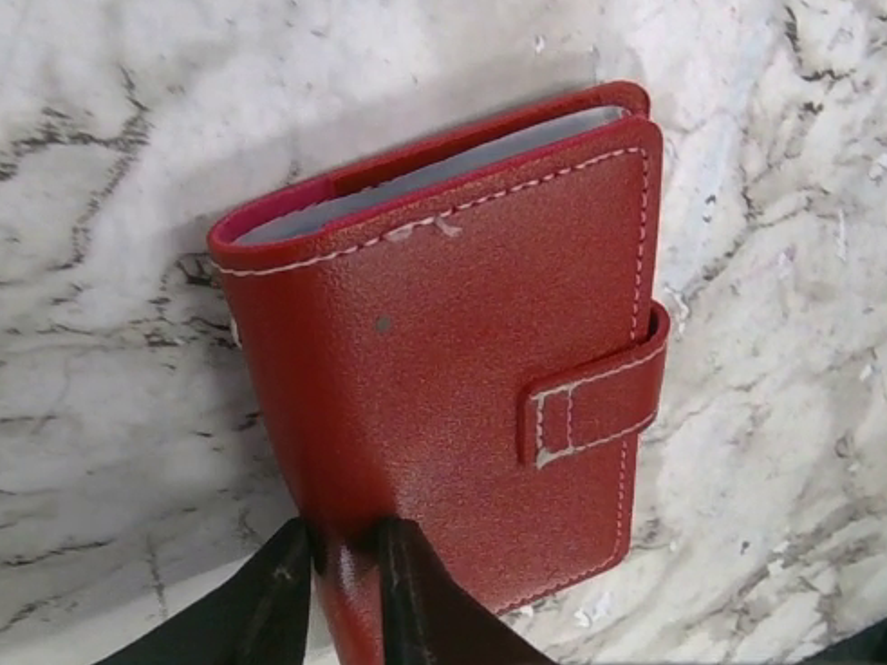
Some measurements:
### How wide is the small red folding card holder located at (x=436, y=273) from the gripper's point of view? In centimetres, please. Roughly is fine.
7 centimetres

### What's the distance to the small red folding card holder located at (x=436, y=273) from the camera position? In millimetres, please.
116 millimetres

